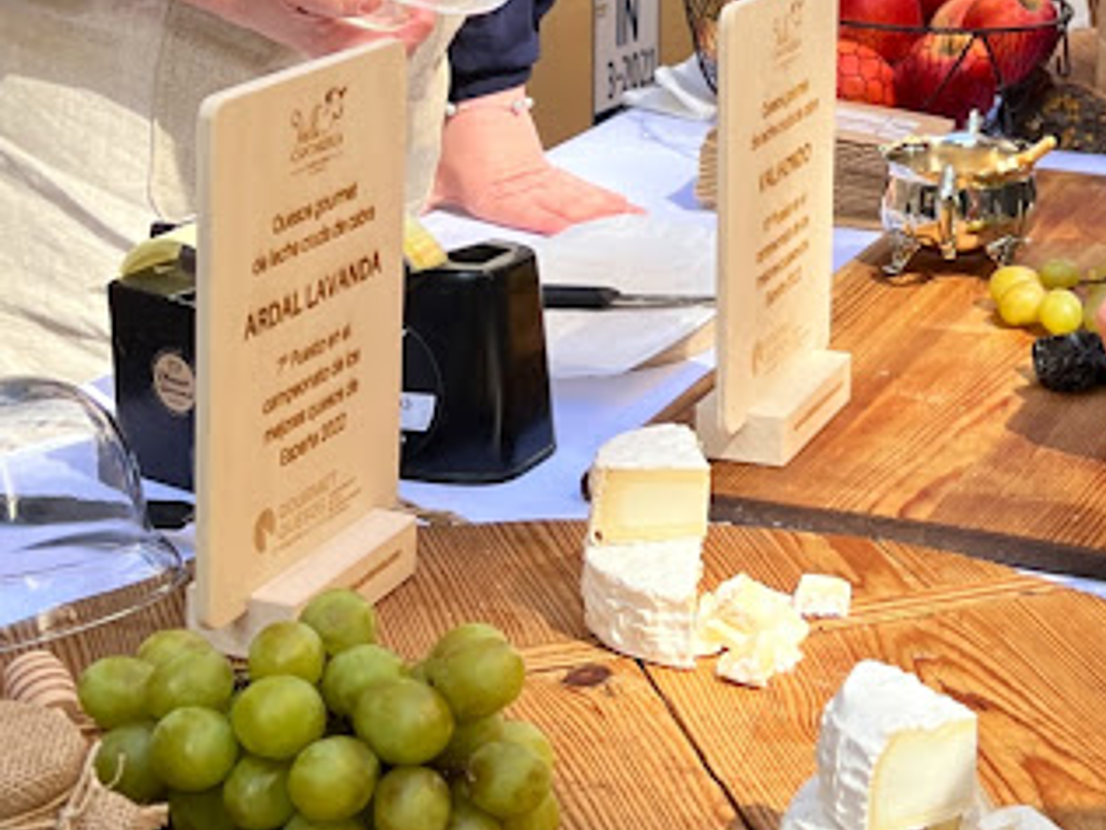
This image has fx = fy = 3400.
<question>The bunch of green grape at pixel (330, 744) or the plaque wooden stand at pixel (775, 225): which one is nearer the camera?</question>
<answer>The bunch of green grape sits closer.</answer>
<question>distance the bunch of green grape at pixel (330, 744) and the plaque wooden stand at pixel (775, 225)
(Unit: metres)</question>
<answer>approx 0.43 m</answer>
